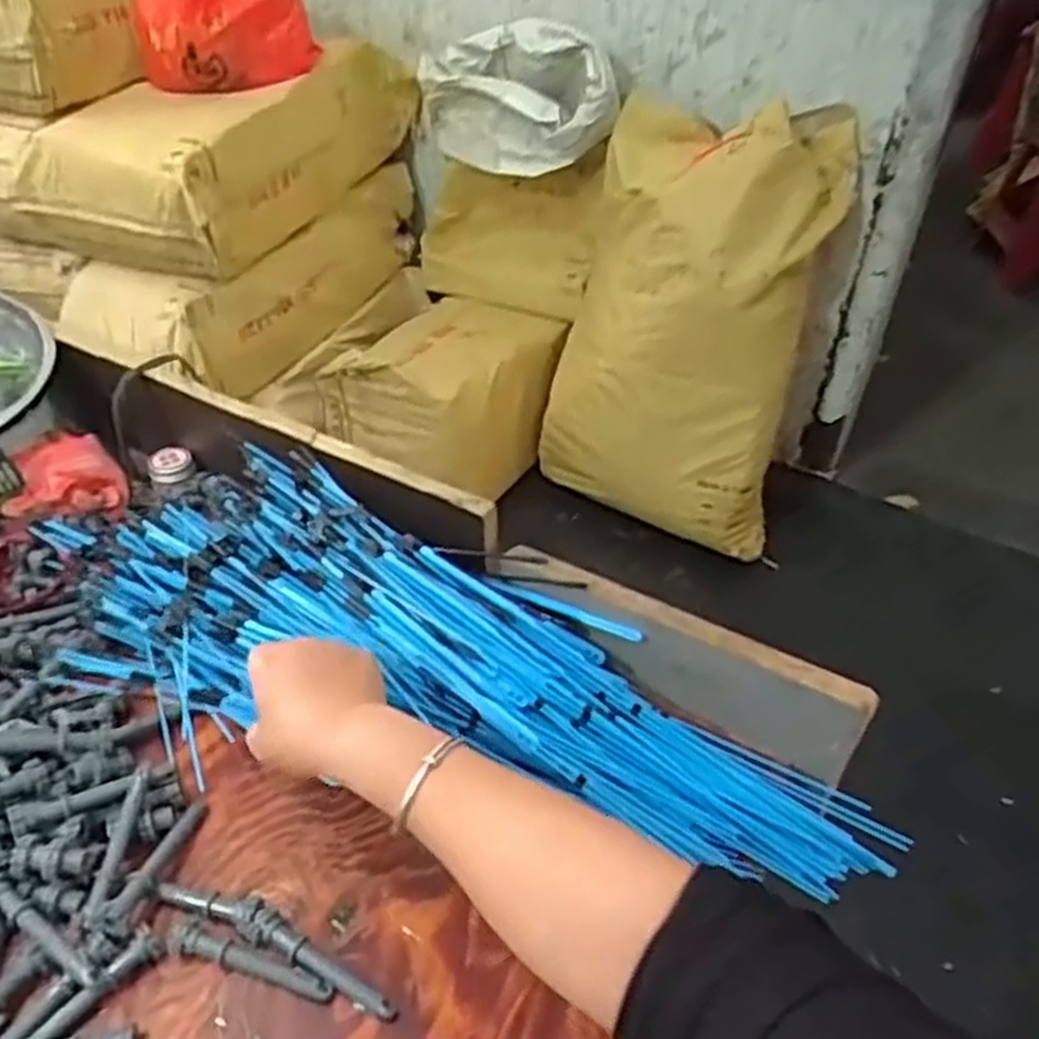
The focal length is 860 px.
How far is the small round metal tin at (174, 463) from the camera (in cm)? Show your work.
Opposite edges: (147, 466), (196, 466)
Actual size ≈ 4.6 cm
Size in pixels = 196 − 147 = 49 px
Distance from the camera = focal length × actual size / size in pixels = 860 × 4.6 / 49 = 80.7 cm
